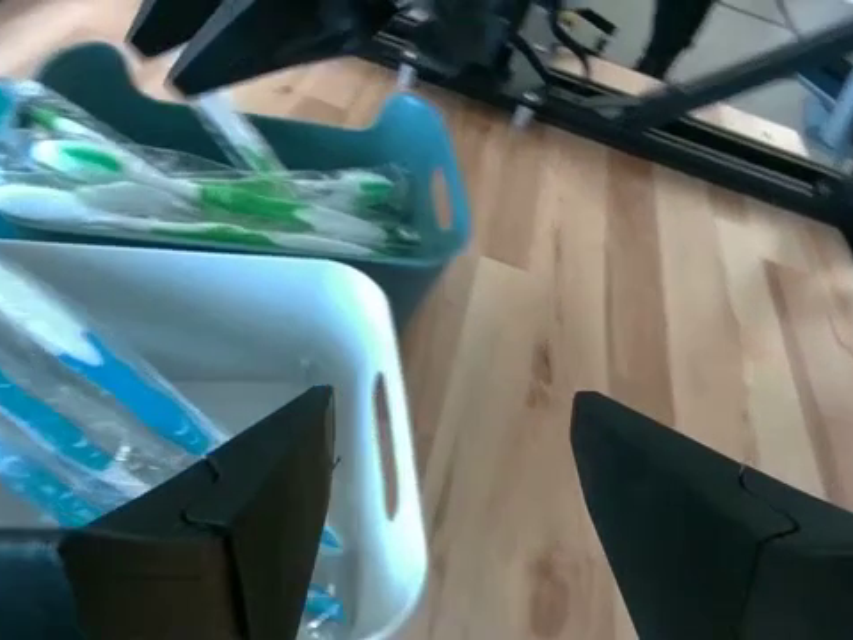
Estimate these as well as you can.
| Fingers up or down in cam image for the teal bin seen at [406, 141] | up |
| side offset the teal bin seen at [406, 141] (cm; use signs: + is right) | -1.0 |
